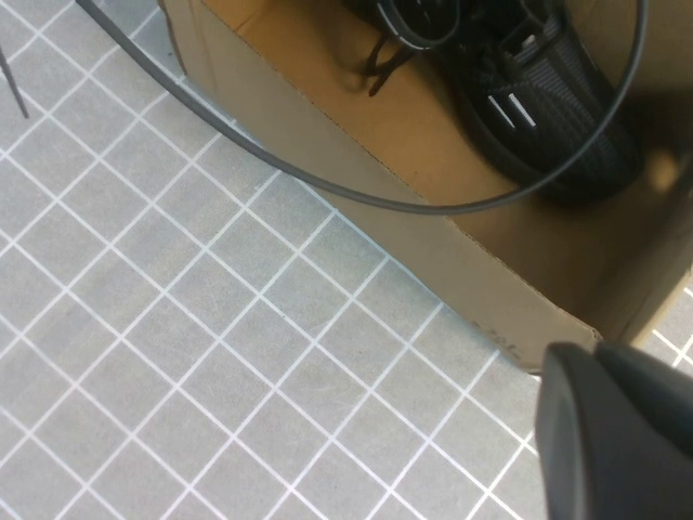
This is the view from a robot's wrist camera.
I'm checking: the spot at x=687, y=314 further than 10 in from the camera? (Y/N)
Y
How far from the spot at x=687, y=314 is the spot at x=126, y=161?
about 15.6 in
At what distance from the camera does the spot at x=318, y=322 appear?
about 16.9 in
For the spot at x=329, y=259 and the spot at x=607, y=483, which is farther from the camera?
the spot at x=329, y=259
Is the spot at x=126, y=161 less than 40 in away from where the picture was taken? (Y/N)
Y
